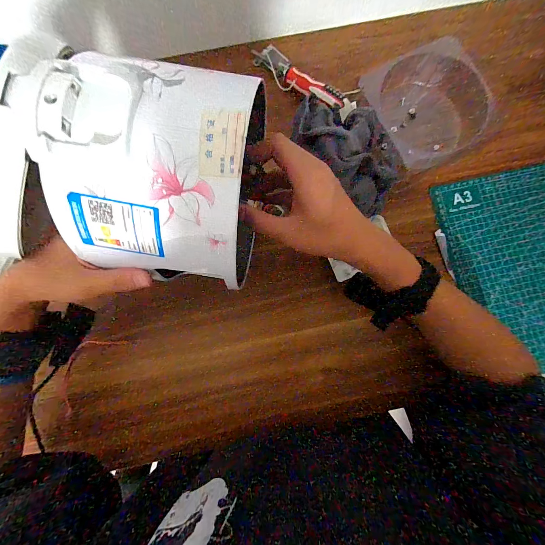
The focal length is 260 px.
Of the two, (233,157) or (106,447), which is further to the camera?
(106,447)

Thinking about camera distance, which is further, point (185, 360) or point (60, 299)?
point (185, 360)

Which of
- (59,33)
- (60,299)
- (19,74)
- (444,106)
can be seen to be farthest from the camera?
(444,106)

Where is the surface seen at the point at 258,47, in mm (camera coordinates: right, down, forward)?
(-22, -358, 407)

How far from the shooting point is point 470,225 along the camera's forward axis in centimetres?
38.6

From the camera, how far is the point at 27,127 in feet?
0.533

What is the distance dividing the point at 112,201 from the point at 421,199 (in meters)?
0.403

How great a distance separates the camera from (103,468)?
280 millimetres

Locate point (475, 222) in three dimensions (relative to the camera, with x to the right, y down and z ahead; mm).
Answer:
(306, -75, 386)

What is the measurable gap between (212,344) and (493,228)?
0.448 meters

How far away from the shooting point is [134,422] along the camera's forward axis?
0.311 meters

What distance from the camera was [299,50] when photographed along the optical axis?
41.6cm

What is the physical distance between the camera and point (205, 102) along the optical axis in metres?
0.178

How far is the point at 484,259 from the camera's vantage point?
0.380m

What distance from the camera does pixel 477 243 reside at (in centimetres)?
38.3

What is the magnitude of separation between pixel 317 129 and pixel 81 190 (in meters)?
0.271

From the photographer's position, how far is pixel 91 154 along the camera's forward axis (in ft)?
0.552

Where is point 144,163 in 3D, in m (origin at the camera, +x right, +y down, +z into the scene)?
(-0.087, -0.074, 0.173)

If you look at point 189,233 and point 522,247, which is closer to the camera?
point 189,233

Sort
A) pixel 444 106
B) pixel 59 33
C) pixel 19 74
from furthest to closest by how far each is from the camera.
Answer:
pixel 444 106 > pixel 59 33 > pixel 19 74

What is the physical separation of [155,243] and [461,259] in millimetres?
413

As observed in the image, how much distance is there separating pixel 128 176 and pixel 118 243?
0.191ft

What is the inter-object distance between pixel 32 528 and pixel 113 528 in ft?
0.223
